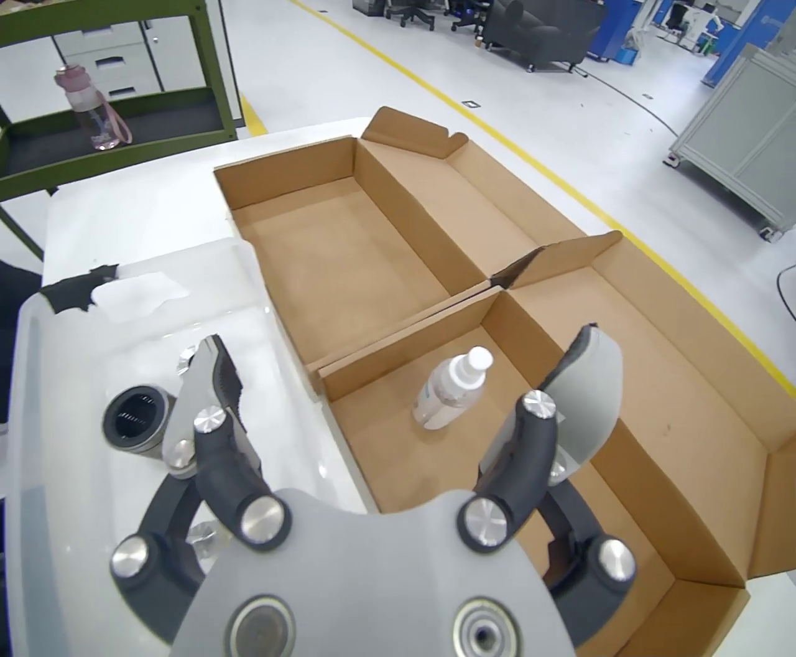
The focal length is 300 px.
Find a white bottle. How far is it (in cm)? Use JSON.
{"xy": [451, 389], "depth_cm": 21.0}
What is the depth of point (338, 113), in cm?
182.5
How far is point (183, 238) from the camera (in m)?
0.402
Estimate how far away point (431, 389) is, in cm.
23.6
